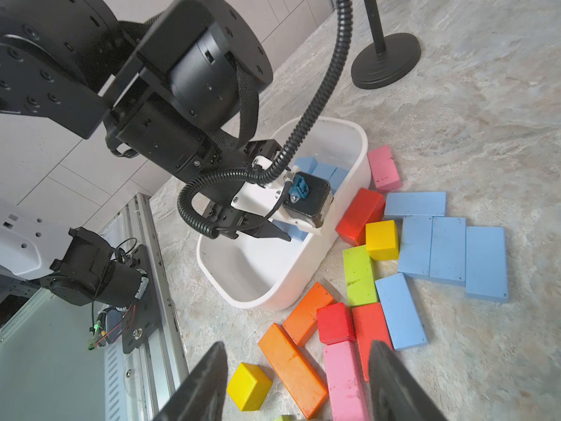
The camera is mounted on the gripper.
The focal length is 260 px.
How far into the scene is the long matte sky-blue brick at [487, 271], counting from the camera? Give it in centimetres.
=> Roughly 22.4 cm from the viewpoint.
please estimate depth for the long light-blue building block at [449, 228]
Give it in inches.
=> It's about 10.1 in away.
